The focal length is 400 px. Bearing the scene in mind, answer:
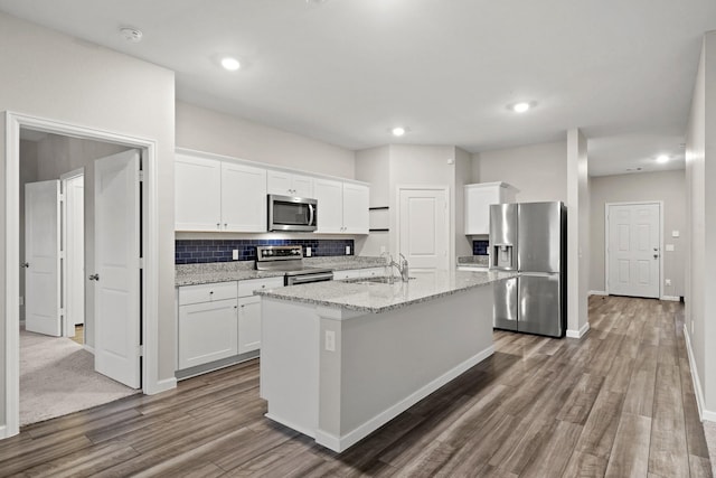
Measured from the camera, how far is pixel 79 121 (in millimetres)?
2811

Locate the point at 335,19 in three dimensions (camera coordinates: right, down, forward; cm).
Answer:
(-15, -144, 261)

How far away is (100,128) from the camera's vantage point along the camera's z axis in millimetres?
2912

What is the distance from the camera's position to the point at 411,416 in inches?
110

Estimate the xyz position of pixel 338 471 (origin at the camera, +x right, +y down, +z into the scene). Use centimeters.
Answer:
(-11, 126, 215)

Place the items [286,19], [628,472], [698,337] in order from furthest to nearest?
1. [698,337]
2. [286,19]
3. [628,472]

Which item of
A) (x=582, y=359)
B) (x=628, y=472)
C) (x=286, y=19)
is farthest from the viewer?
(x=582, y=359)

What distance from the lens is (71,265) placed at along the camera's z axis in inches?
206

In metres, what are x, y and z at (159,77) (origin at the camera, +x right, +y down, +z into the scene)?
(-1.64, -1.33, 3.29)

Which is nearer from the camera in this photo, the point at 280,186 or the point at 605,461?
the point at 605,461

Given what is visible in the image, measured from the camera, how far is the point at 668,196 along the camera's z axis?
8.02 m

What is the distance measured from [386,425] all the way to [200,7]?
2.95 m

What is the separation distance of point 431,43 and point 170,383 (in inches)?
135

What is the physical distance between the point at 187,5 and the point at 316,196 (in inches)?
119

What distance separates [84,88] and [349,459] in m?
3.07

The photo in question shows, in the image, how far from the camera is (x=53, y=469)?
217 cm

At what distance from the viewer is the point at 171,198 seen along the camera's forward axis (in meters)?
3.38

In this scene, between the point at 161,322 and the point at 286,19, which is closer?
the point at 286,19

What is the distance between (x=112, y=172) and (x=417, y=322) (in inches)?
117

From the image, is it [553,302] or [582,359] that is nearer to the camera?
[582,359]

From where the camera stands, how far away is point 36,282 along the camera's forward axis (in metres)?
5.37

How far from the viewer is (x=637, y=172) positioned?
831 centimetres

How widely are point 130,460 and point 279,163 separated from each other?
3.69 m
